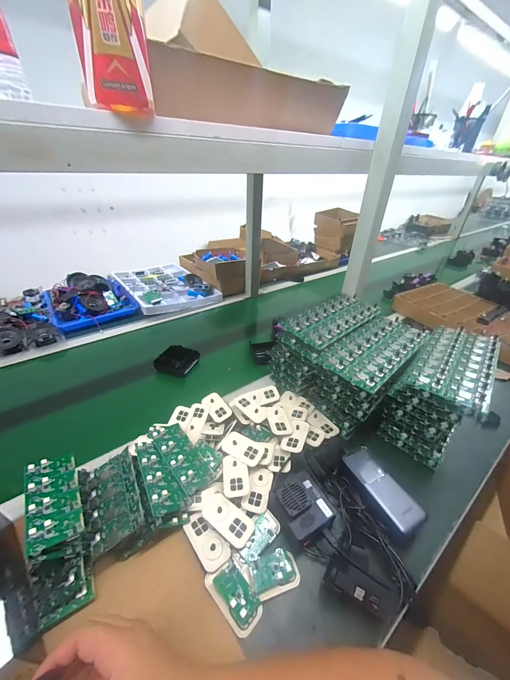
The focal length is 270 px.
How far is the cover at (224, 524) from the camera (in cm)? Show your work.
Edge pixels: (204, 497), (248, 539)
Physical size ≈ 8.9 cm
Apparent size = √((248 − 204)² + (539 − 497)²) = 61 px
Depth = focal length × physical size / apparent size = 270 × 8.9 / 61 = 39.4 cm
